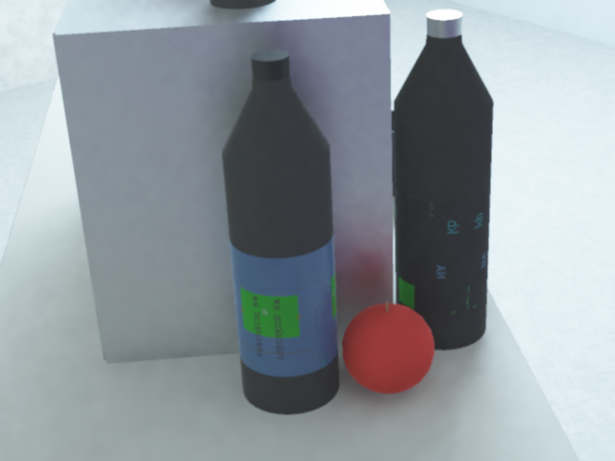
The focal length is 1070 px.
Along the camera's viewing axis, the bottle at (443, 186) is 93.5 centimeters out.
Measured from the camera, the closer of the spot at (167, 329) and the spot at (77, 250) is the spot at (167, 329).
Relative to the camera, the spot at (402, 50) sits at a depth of 475.4 centimeters.
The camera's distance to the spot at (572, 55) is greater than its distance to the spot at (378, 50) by 368.4 centimeters.
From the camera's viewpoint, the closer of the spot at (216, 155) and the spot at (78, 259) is the spot at (216, 155).
